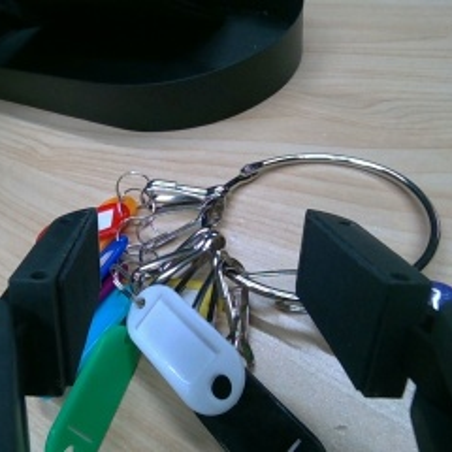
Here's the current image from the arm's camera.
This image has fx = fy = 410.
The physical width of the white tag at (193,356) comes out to 2.0 centimeters.
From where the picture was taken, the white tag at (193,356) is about 12.1 centimeters away.
